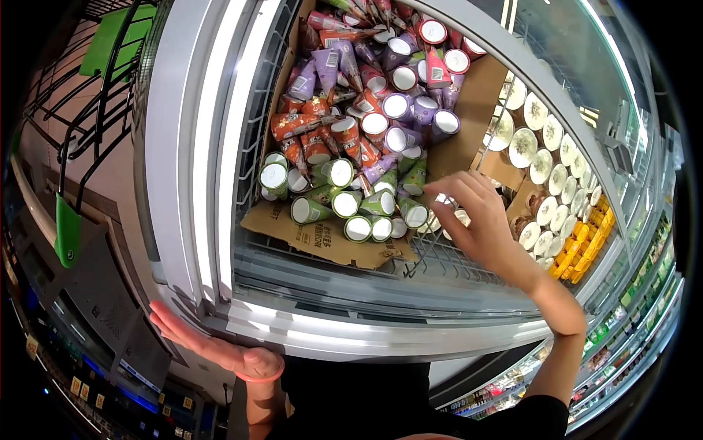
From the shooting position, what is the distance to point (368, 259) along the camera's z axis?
0.457 m

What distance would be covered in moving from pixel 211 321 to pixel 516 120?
703mm

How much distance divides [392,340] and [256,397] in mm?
215

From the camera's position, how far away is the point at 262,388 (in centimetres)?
21.9

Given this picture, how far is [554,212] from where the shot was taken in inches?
19.84

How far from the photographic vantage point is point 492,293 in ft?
1.824

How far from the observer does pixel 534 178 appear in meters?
0.442

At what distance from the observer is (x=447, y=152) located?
1.455 ft

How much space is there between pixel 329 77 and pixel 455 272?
0.544 m

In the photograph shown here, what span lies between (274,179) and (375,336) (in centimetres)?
32.5

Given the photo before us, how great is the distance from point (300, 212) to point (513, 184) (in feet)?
2.011

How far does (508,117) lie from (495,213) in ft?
1.130

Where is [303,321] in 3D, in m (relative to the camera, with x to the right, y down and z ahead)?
(-0.048, 0.111, 0.227)

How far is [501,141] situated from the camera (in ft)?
1.294

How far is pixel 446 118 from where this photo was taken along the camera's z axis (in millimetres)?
411

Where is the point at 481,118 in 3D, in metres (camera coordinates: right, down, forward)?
(0.249, -0.188, 0.332)

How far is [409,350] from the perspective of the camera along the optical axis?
248mm

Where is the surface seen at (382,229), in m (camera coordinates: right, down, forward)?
(0.079, 0.021, 0.510)
